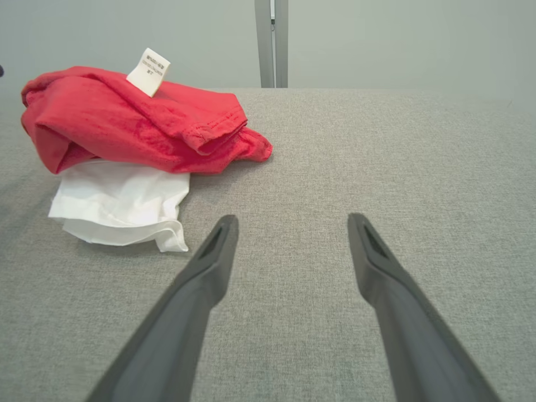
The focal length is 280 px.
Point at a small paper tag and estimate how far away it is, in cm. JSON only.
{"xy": [147, 76], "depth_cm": 21.8}
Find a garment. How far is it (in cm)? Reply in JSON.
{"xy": [117, 199], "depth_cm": 21.1}
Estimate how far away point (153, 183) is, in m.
0.23
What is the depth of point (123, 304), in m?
0.19
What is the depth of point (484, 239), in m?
0.23
